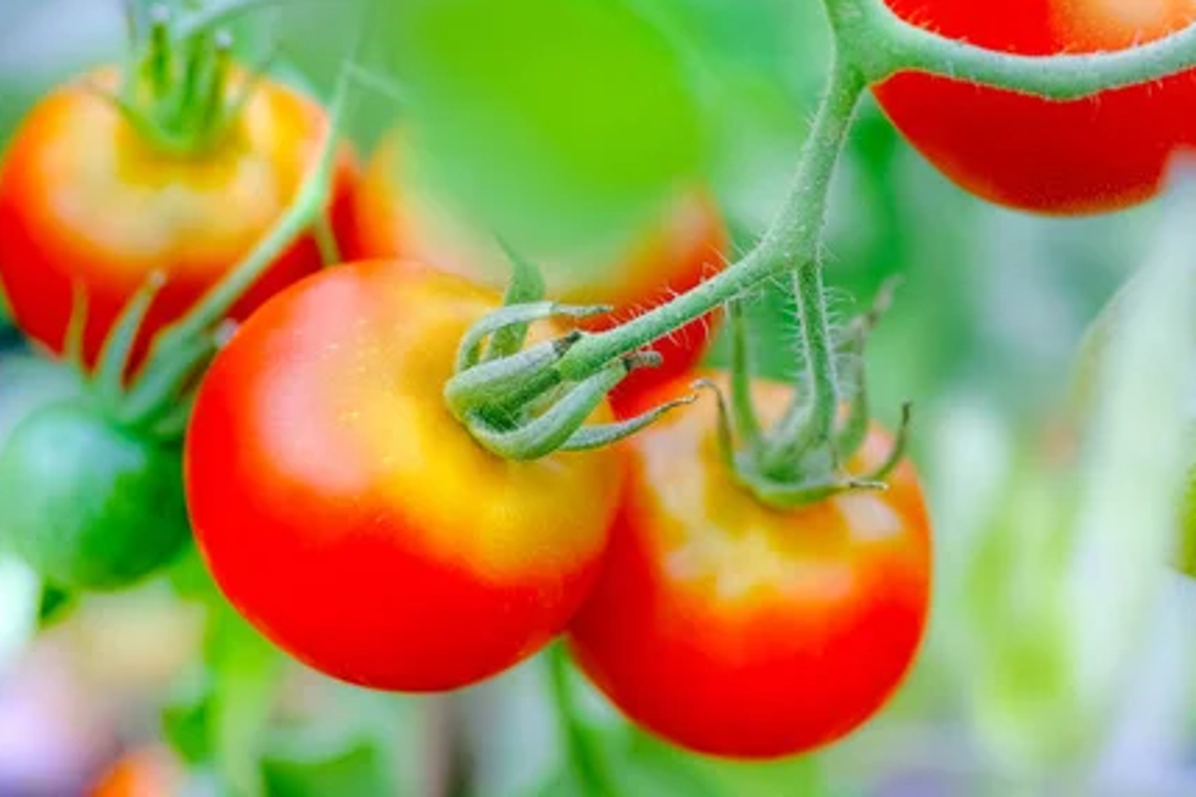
Need depth of the tomato stem joint at (533, 383) from the camera. [cm] Use a full sentence.
Answer: The tomato stem joint at (533, 383) appears at a camera distance of 22.8 centimetres.
Of the spot at (177, 207) and the blurry leaf at (1136, 455), which is a longer way from the camera? Use a full sentence.
Answer: Comparing the blurry leaf at (1136, 455) and the spot at (177, 207), the more distant object is the spot at (177, 207).
What is the depth value of the ripe red tomato at (383, 491)? [cm] Use a full sentence.
Answer: From the lens, the ripe red tomato at (383, 491) is about 23.0 centimetres away.
